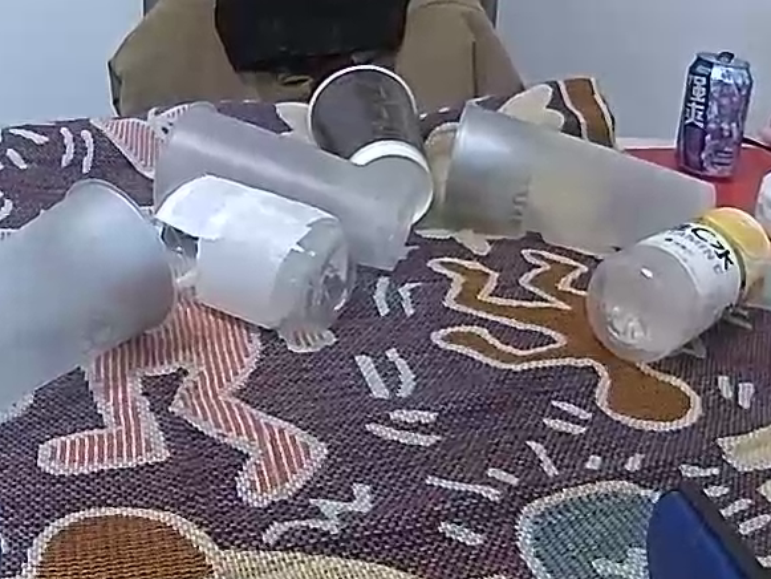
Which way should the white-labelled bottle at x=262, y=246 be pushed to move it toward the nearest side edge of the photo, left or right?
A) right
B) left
B

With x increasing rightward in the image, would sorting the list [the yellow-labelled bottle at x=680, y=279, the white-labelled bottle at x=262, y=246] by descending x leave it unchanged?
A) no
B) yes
B

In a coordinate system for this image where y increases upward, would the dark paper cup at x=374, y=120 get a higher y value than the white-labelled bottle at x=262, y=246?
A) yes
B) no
A

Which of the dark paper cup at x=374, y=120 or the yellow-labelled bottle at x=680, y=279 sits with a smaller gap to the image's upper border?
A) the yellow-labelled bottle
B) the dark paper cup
B

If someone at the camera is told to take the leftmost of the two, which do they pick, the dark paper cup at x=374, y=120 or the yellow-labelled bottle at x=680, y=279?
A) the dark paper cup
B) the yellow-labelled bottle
A

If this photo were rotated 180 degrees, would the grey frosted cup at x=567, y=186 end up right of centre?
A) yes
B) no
B

